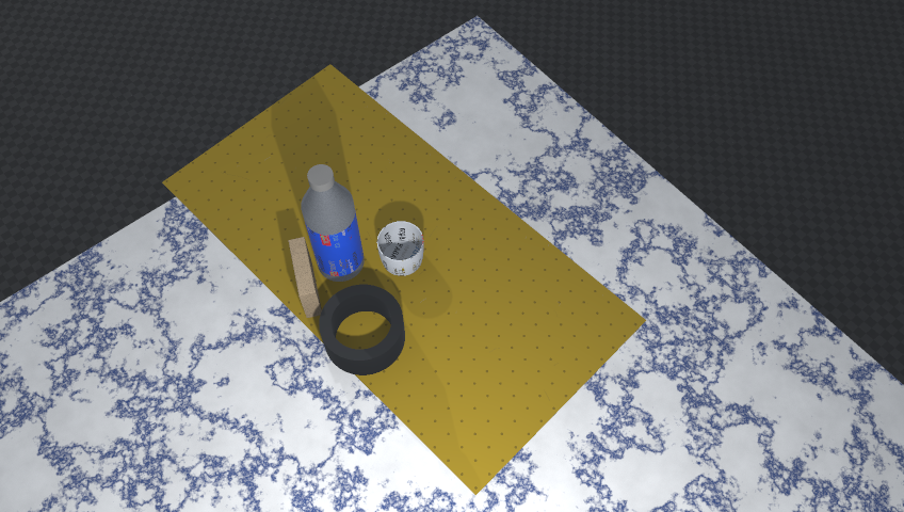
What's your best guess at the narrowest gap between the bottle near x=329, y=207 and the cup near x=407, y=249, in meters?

0.02 m

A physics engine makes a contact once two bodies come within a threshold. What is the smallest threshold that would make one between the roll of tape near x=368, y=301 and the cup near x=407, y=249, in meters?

0.04 m

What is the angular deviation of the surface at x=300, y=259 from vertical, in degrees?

90 degrees

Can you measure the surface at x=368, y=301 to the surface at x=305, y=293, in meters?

0.08 m

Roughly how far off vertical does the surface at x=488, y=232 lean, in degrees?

90 degrees

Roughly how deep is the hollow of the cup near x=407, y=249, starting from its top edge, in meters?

0.04 m

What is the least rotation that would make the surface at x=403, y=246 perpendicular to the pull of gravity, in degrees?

1 degree

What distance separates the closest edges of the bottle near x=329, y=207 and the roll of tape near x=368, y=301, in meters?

0.04 m

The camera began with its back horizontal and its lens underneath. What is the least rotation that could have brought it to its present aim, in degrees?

30 degrees

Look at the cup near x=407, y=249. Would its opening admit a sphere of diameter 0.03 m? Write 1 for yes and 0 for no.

1

